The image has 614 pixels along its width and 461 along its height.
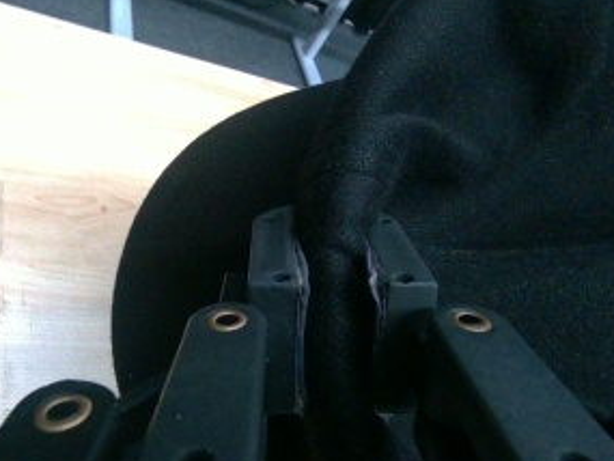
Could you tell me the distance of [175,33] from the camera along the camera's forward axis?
61.30 inches

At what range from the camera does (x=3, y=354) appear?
22.0cm

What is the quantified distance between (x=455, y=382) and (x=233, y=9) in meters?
2.047

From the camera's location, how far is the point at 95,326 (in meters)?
0.253

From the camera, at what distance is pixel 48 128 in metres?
0.314

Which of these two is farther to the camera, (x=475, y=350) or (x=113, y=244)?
(x=113, y=244)

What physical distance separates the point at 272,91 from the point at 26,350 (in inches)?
14.08

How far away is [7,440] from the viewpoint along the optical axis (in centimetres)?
5.2

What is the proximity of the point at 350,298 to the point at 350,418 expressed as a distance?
0.021m

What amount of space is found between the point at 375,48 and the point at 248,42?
5.985 feet

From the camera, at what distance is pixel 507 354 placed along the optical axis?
67 mm

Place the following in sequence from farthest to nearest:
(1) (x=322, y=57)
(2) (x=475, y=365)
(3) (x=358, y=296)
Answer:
(1) (x=322, y=57) → (3) (x=358, y=296) → (2) (x=475, y=365)

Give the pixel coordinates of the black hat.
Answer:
(522, 136)

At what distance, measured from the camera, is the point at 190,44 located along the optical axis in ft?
5.131

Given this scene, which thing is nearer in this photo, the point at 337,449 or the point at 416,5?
the point at 337,449

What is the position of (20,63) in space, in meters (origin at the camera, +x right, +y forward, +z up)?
(-0.214, 0.335, 0.125)

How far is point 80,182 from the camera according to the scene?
0.303 metres

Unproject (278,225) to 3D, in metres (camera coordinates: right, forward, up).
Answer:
(-0.006, 0.100, 0.001)
